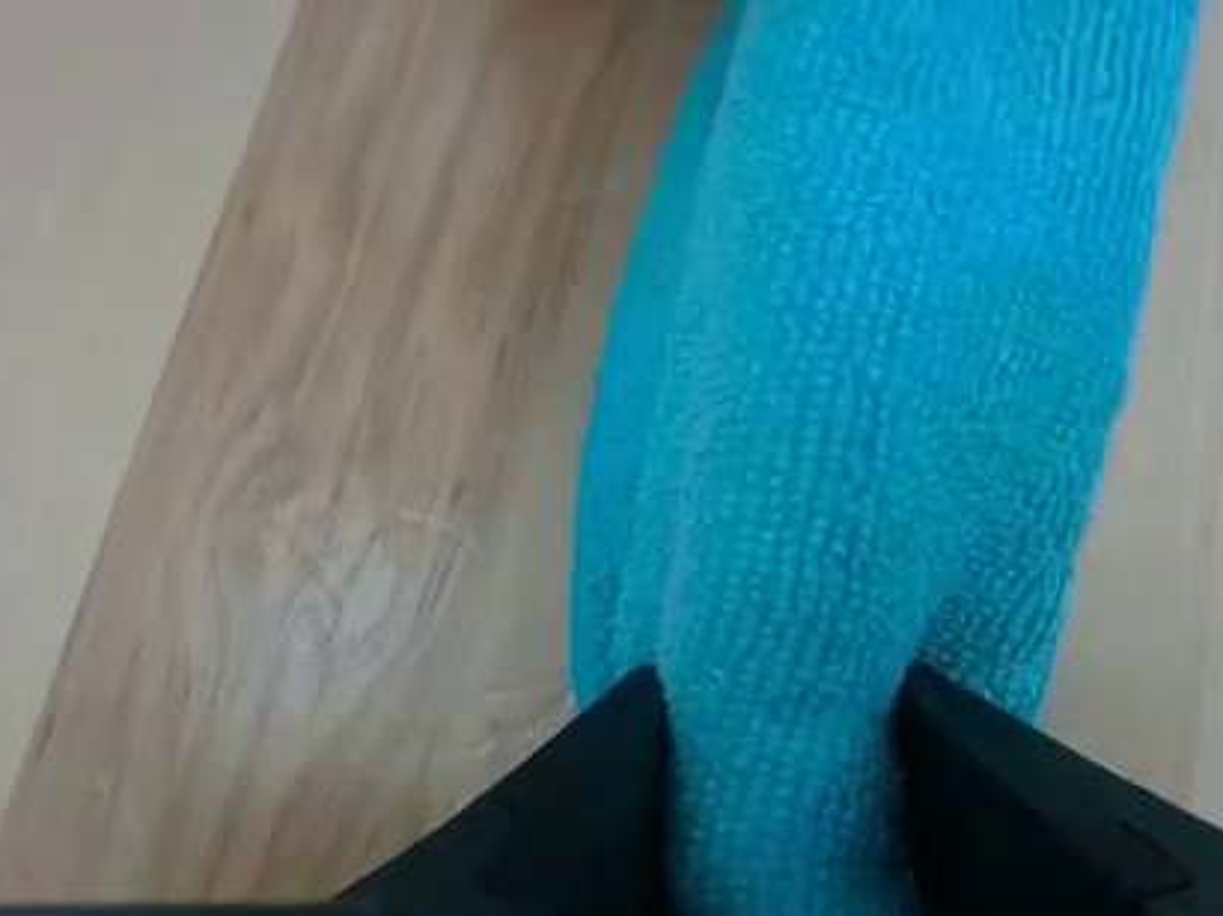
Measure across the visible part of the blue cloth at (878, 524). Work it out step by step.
Actual size ≈ 5.8 cm
Edge pixels: (584, 467), (1072, 562)
Size in the image = √((1072 − 584)² + (562 − 467)²) = 497 px
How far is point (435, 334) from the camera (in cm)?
13.2
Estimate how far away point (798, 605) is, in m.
0.093
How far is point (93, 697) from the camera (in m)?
0.127
